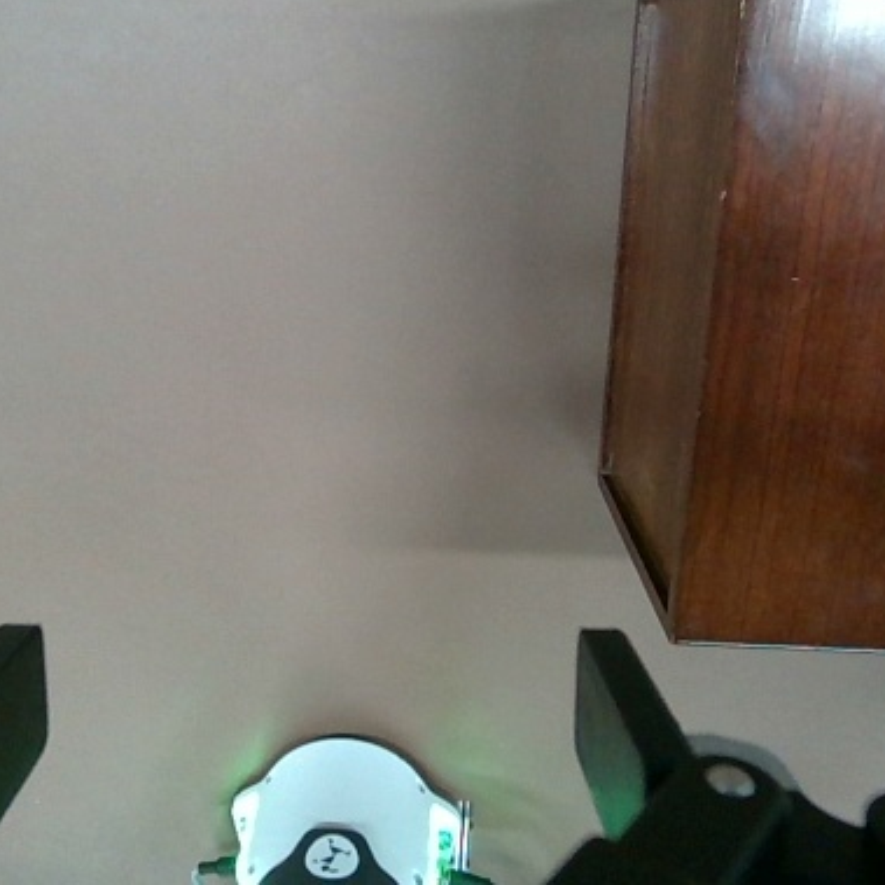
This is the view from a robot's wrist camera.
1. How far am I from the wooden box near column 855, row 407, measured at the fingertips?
The gap is 358mm.
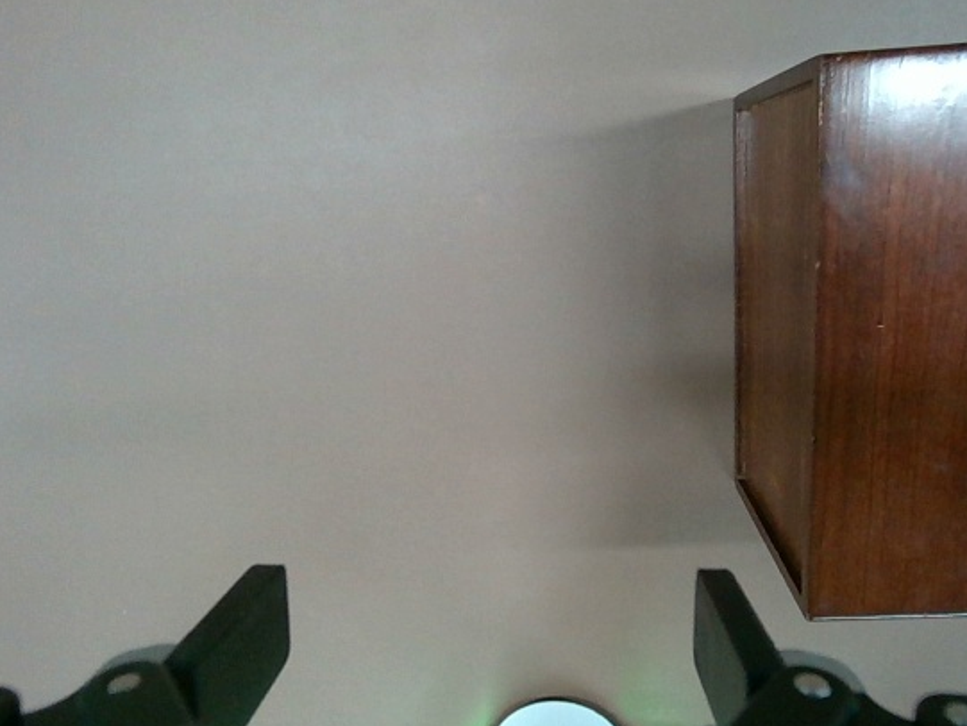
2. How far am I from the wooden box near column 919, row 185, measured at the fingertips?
The gap is 344mm.
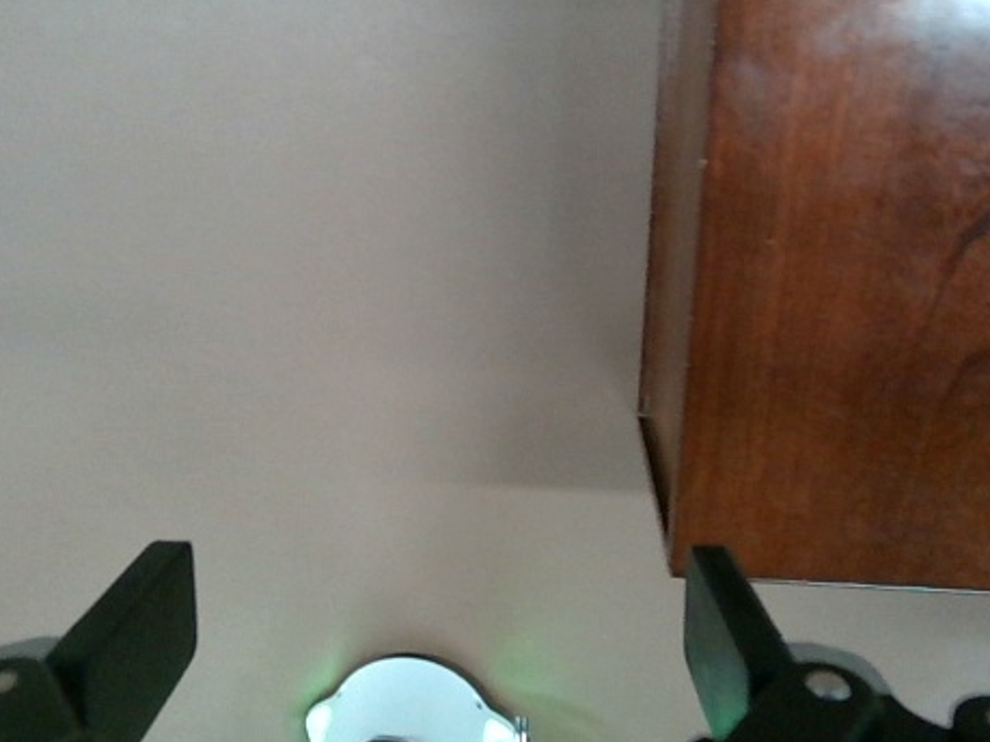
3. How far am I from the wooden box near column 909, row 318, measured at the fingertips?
The gap is 339mm.
